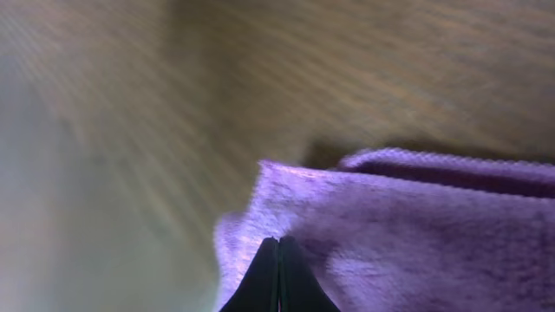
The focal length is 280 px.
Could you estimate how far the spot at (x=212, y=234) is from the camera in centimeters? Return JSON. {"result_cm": 15.5}
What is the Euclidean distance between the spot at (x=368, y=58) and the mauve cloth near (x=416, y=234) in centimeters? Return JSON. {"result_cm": 7.6}
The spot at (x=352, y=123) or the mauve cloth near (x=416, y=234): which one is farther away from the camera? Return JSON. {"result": "spot at (x=352, y=123)"}
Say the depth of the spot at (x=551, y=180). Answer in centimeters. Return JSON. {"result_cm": 8.9}
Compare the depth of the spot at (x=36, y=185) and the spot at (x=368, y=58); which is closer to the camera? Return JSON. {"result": "spot at (x=368, y=58)"}
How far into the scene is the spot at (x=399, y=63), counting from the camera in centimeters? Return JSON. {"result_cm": 11.8}
